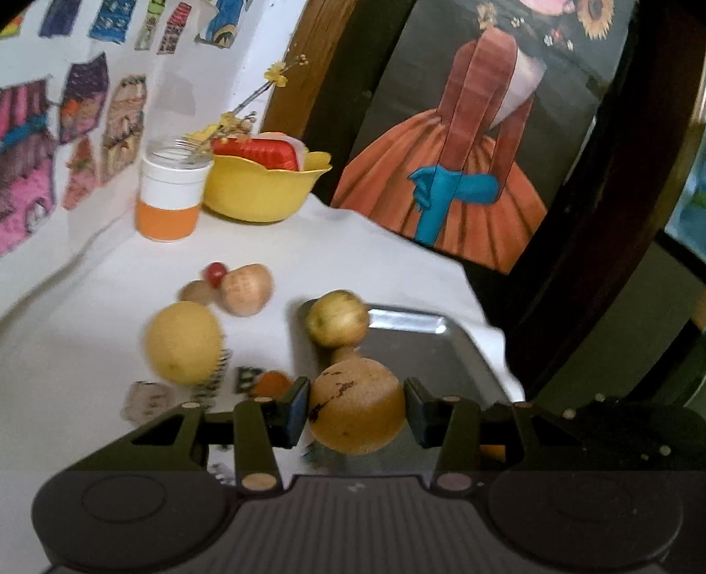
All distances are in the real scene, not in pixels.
The straight-line distance between the spot at pixel (359, 384) and the spot at pixel (462, 250) is 87 cm.
The direct distance between the spot at pixel (492, 198) and the spot at pixel (363, 76) works out to 47 cm.
The spot at pixel (359, 384) sits 13 cm from the camera.
The camera sees the spot at pixel (492, 198) at a depth of 84 cm.
From where the picture was taken, the spot at pixel (363, 76) is about 66 cm away.
Comparing the spot at pixel (375, 148) and the spot at pixel (127, 78), the more distant object is the spot at pixel (375, 148).
The picture puts the spot at pixel (352, 394) at a depth of 13 cm.
